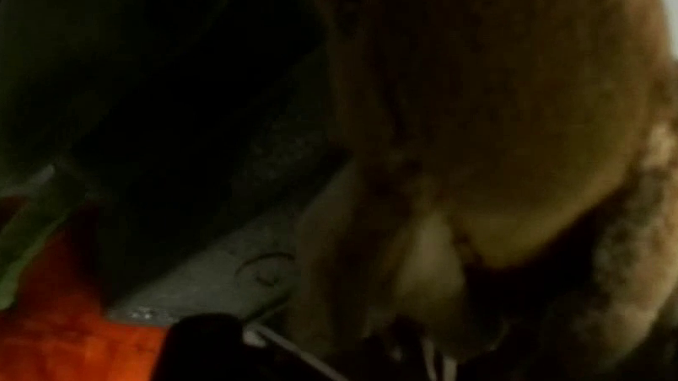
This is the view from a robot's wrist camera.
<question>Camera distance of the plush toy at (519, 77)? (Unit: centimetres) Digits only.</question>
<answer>7.7</answer>
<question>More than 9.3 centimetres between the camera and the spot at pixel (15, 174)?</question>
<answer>Yes.</answer>
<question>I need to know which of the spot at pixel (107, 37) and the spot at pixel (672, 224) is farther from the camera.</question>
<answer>spot at pixel (107, 37)</answer>
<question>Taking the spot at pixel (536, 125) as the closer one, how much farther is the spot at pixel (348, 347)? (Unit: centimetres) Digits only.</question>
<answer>2.0</answer>
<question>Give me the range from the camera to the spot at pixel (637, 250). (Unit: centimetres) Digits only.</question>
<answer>8.0</answer>
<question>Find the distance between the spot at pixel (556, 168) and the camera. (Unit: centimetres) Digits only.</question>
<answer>7.7</answer>
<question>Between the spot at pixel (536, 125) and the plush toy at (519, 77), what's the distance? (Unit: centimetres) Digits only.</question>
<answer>0.6</answer>
